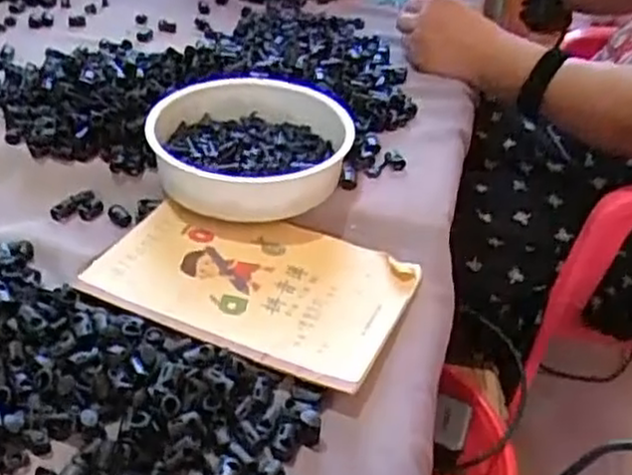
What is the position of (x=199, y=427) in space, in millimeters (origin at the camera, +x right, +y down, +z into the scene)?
(-67, 109, 411)

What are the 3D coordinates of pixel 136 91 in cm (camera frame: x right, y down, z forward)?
(-15.8, -12.8, 64.3)

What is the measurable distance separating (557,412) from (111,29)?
50.59 inches

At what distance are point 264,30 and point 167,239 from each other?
354 mm

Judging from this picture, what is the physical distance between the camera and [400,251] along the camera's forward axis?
566mm

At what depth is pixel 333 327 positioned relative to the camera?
48.4 centimetres

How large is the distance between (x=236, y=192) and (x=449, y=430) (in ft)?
0.981

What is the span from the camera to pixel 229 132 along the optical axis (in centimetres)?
62.0

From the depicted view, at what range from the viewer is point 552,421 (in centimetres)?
166.0

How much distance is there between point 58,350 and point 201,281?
0.379 ft

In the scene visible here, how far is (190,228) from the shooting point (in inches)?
21.91

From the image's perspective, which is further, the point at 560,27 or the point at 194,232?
the point at 560,27

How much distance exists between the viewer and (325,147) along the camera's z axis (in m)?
0.629

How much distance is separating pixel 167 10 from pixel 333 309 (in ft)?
2.062

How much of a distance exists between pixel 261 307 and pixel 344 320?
0.057 meters

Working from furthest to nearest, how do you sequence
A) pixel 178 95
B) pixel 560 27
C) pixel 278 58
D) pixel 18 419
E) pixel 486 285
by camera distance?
1. pixel 560 27
2. pixel 486 285
3. pixel 278 58
4. pixel 178 95
5. pixel 18 419

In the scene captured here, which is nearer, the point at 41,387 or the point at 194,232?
the point at 41,387

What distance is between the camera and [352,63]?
0.775m

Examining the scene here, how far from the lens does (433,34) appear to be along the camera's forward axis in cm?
82.0

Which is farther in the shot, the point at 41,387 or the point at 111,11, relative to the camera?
the point at 111,11

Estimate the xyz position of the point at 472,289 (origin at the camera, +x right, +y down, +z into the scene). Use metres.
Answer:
(0.172, 0.059, 0.830)

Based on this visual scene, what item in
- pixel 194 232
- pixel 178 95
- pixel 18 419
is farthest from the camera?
pixel 178 95

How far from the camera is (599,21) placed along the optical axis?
109.6 cm
